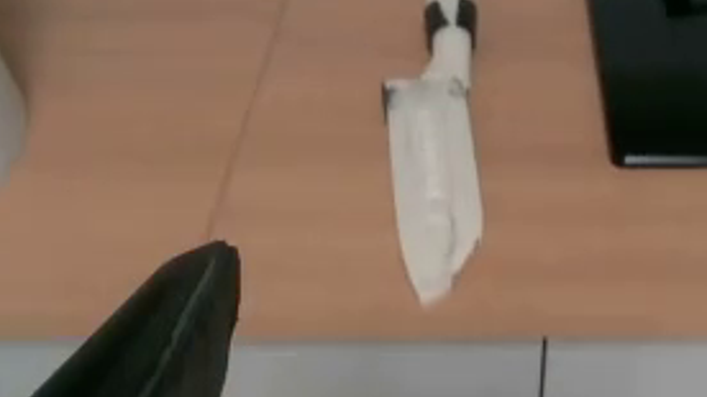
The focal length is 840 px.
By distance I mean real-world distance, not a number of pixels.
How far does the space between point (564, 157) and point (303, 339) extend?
5.81 inches

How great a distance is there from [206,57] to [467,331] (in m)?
0.215

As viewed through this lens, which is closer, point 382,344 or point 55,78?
point 382,344

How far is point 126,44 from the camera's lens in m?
0.476

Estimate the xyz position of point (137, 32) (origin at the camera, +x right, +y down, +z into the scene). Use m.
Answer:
(-0.112, -0.088, 0.483)

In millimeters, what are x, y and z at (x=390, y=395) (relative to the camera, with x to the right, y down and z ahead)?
(17, 91, 380)

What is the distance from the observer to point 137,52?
469 mm

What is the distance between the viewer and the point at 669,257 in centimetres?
34.1

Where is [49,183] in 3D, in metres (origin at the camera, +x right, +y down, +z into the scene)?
(-0.133, -0.006, 0.405)

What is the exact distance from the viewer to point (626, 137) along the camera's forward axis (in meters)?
0.390

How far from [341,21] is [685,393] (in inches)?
10.54

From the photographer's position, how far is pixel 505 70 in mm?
435

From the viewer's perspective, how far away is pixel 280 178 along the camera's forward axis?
1.281ft

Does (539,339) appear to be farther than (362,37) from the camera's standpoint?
No

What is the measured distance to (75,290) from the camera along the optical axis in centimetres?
36.6

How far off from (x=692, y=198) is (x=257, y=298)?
0.197 meters

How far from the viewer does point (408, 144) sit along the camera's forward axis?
0.382 meters

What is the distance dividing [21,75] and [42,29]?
0.134 ft

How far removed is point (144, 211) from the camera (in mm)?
386

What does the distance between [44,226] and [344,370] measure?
144mm
